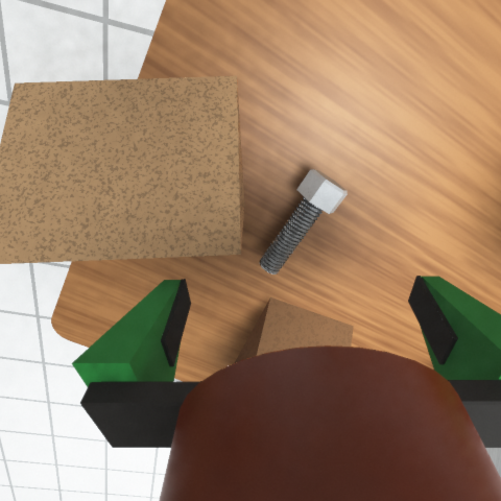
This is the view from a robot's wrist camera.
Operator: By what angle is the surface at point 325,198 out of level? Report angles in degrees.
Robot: 0
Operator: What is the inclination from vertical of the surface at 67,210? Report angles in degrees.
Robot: 46
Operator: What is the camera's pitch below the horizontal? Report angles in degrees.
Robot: 63
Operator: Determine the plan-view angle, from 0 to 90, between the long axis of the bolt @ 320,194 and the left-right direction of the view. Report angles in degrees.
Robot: 59
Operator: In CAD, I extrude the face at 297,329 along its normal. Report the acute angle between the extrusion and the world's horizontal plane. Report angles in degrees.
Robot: 40
